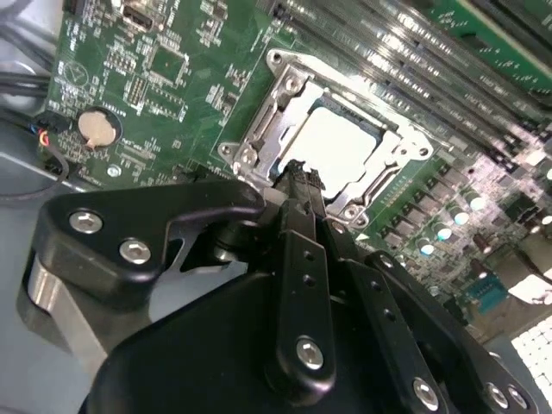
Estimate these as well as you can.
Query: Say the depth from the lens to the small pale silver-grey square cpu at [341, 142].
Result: 179 mm.
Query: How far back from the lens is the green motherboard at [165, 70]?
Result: 171 mm.
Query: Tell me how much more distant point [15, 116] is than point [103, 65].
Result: 31 mm.
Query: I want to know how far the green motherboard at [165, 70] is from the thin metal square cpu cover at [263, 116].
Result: 54 mm.
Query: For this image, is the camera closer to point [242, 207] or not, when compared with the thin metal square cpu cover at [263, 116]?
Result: Yes.
